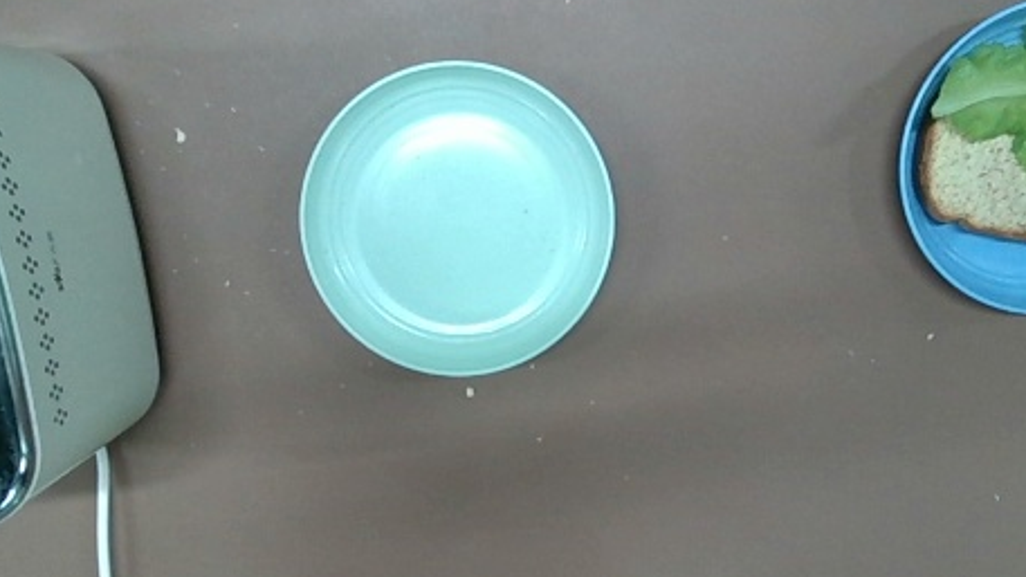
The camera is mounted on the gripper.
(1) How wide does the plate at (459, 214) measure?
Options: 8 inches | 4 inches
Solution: 8 inches
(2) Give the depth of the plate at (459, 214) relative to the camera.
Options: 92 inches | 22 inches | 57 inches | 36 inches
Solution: 22 inches
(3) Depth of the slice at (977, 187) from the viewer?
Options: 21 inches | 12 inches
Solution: 21 inches
